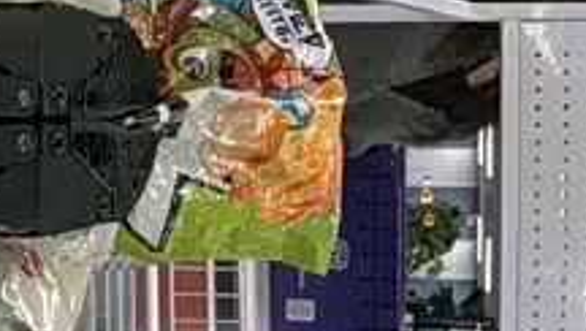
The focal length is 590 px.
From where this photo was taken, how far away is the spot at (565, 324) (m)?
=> 0.537
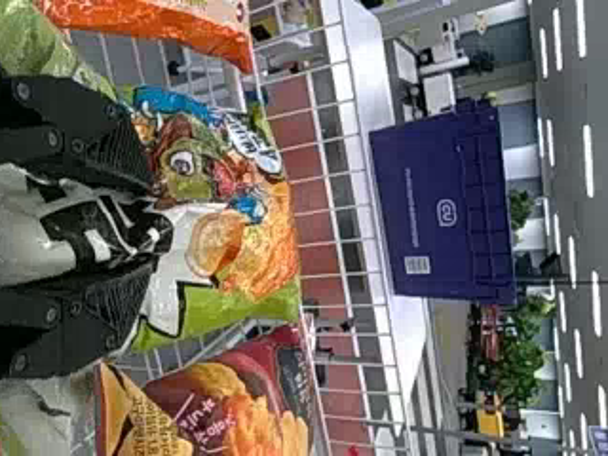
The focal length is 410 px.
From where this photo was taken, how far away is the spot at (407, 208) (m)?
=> 1.166
